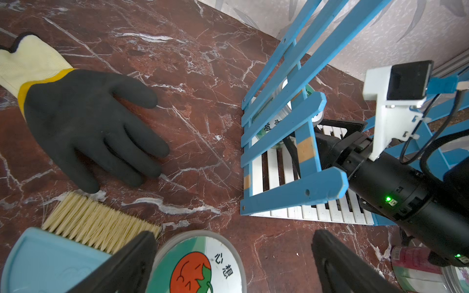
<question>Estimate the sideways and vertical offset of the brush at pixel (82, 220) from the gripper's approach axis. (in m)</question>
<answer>left: 0.161 metres, then down: 0.057 metres</answer>
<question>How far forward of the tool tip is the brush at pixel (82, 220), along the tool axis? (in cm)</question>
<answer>approximately 6.0 centimetres</answer>
